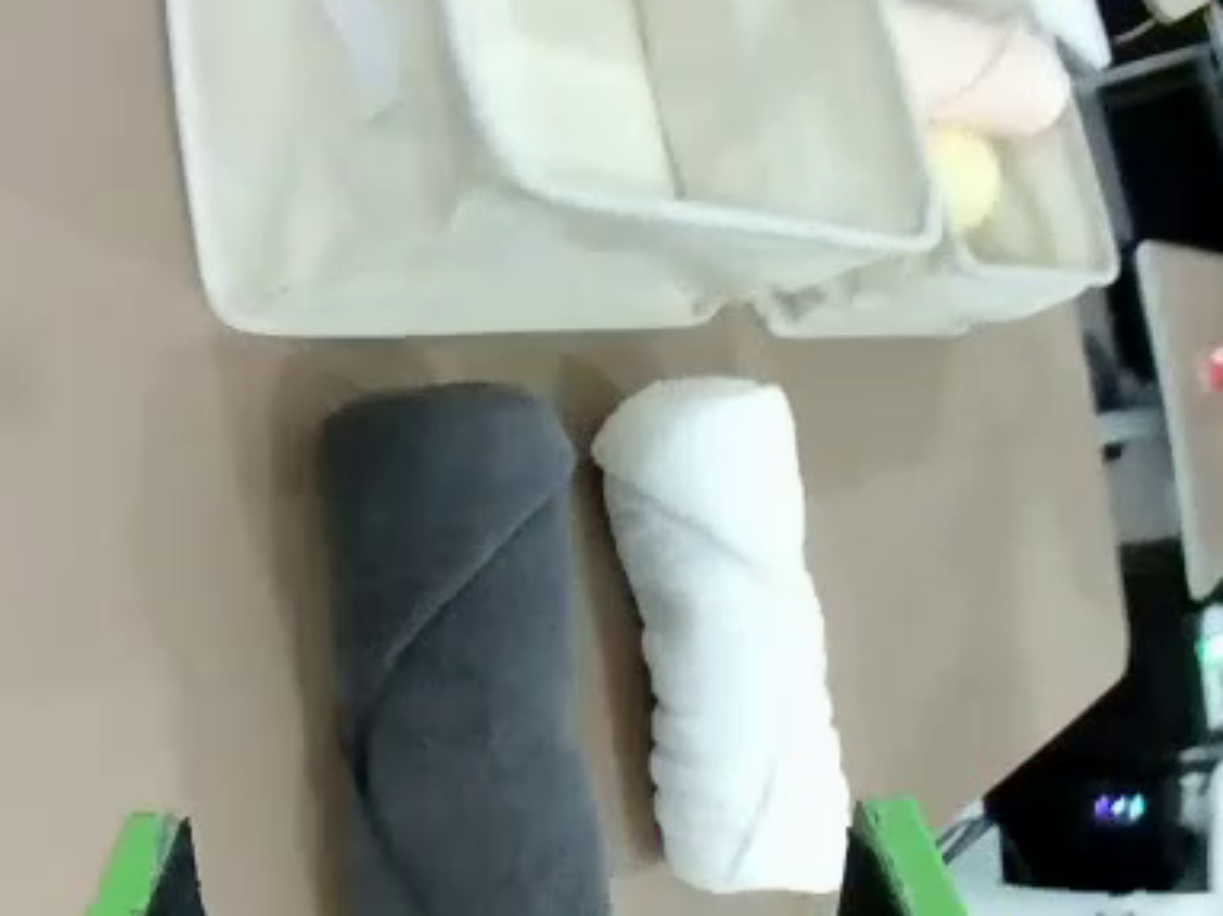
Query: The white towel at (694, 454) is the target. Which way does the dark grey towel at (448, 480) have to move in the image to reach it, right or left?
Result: right
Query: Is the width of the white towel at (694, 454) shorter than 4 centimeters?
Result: no
